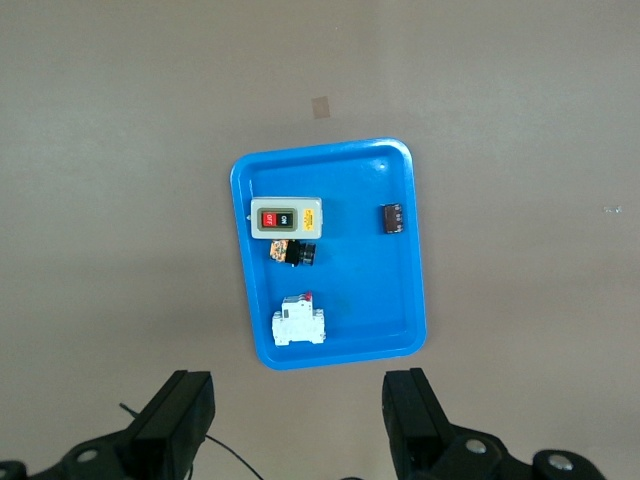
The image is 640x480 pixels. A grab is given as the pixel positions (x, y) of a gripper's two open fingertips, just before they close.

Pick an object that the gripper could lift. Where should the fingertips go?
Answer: [[281, 189], [295, 242]]

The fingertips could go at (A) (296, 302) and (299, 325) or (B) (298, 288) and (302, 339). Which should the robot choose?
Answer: B

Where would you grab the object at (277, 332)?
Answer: [[270, 317], [327, 313]]

